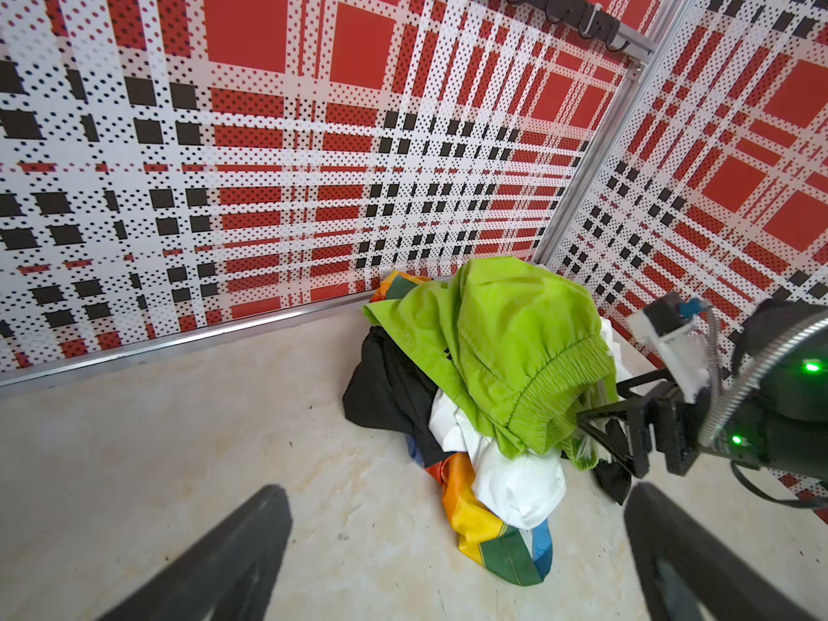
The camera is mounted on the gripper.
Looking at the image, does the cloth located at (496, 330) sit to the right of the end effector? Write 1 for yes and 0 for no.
1
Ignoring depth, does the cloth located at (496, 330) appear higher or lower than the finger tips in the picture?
higher
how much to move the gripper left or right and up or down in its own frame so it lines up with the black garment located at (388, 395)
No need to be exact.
3 inches to the left and 8 inches down
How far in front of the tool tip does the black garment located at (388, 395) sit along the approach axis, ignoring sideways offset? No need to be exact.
11 inches
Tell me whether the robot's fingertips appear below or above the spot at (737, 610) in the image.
above
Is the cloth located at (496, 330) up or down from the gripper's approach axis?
down
